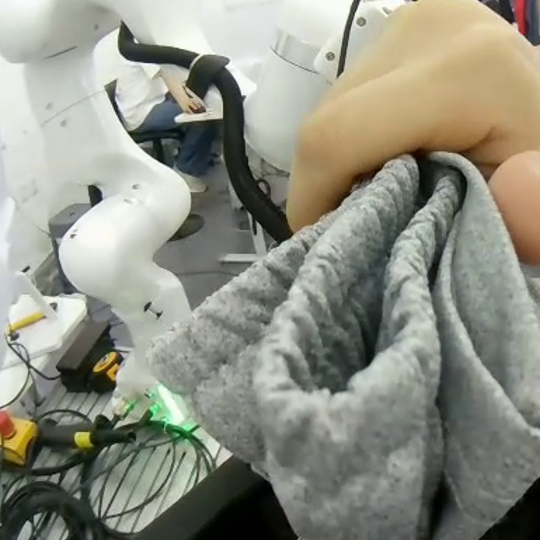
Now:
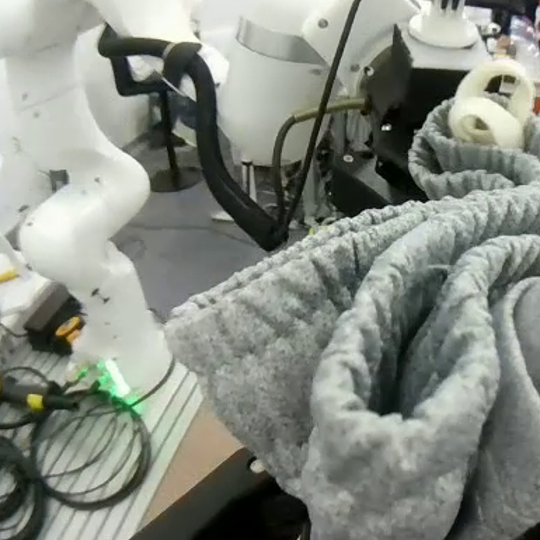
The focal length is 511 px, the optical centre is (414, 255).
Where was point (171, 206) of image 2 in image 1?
[174, 256]
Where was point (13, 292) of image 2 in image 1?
[40, 334]
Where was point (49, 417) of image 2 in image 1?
[99, 455]
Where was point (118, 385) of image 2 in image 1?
[172, 412]
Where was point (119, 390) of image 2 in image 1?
[174, 418]
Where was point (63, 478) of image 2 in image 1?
[124, 518]
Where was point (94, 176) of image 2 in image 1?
[132, 182]
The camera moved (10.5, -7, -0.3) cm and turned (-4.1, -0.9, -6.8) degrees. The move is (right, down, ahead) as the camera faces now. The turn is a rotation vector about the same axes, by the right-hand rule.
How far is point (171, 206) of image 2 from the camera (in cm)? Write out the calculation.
In image 1: (174, 256)
Lens distortion: too large to triangulate
Estimated depth: about 273.4 cm
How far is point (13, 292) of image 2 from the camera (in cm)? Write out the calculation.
In image 1: (40, 334)
Lens distortion: too large to triangulate
Estimated depth: about 85.6 cm
